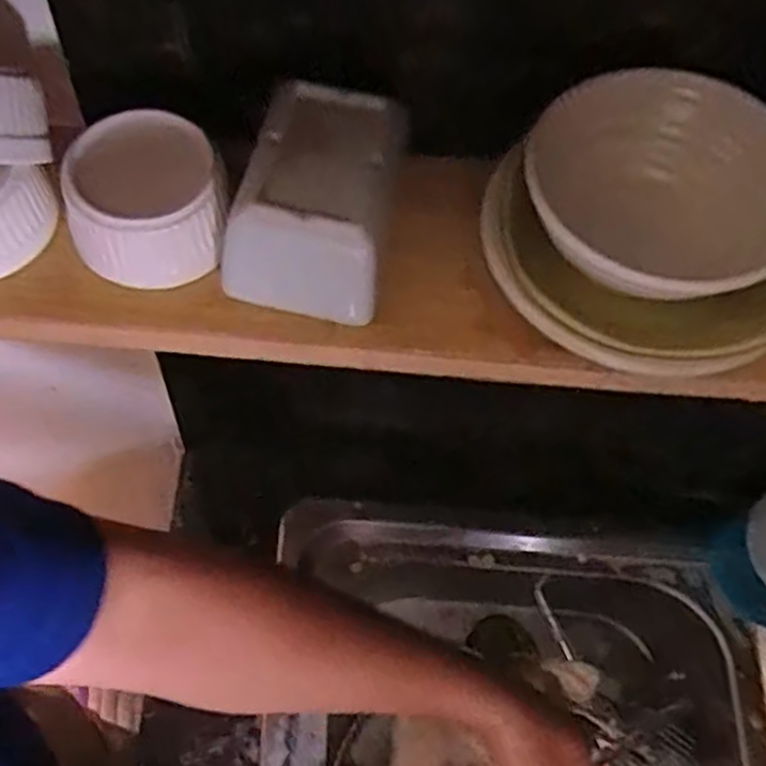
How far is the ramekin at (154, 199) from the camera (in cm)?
30.7
